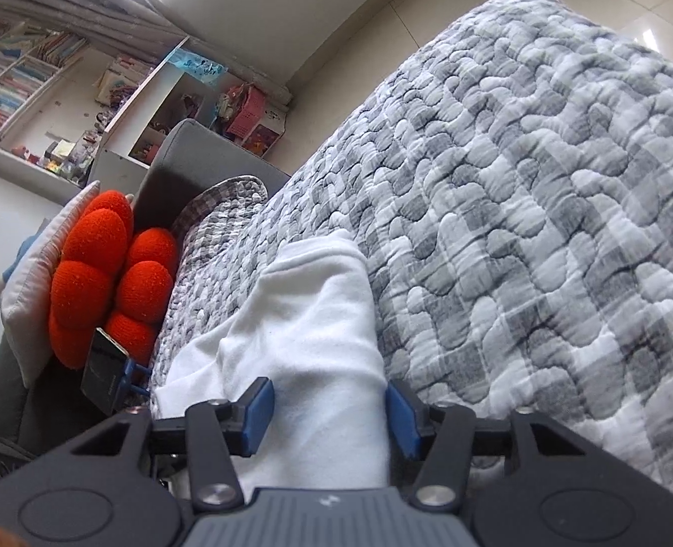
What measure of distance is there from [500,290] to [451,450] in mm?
85

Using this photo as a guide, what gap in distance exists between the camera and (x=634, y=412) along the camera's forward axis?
0.079 meters

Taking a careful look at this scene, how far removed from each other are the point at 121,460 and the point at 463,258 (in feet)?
0.483

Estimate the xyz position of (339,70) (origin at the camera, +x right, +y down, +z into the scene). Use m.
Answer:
(0.021, -0.995, 1.641)

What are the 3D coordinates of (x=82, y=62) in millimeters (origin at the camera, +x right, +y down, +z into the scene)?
(-1432, -1240, 1509)

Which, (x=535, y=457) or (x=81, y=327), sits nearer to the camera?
(x=535, y=457)

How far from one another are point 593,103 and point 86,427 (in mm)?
1032

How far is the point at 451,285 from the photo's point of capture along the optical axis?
0.160 m

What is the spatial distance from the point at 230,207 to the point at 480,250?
59.9 cm

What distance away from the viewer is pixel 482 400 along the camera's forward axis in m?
0.126

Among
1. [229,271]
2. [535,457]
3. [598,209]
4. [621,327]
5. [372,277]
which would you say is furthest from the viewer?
[229,271]

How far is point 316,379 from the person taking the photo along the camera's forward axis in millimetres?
134

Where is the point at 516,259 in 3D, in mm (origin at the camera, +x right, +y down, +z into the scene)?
(72, -6, 138)

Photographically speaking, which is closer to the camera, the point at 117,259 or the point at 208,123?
the point at 117,259

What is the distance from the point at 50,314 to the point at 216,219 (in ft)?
1.261

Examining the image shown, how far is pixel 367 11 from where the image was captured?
5.281 ft

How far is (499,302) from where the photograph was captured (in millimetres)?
137

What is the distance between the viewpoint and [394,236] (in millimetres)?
205

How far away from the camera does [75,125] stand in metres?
1.445

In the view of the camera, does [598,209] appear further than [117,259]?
No

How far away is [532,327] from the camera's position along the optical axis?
0.121m

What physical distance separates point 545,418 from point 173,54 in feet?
6.261

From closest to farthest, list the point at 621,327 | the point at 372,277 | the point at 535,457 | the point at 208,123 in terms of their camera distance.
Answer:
the point at 535,457 < the point at 621,327 < the point at 372,277 < the point at 208,123
